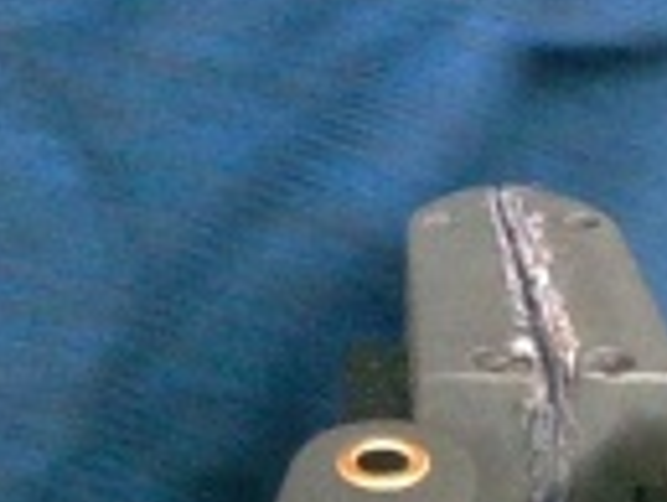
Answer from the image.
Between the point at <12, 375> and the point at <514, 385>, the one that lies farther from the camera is the point at <12, 375>.
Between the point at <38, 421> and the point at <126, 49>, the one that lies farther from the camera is the point at <126, 49>.
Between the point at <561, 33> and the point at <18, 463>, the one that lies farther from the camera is the point at <561, 33>.
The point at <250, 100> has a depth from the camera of 16.7 cm.
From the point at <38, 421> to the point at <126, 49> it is 6.0 cm.
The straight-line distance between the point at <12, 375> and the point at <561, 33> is 9.3 cm.
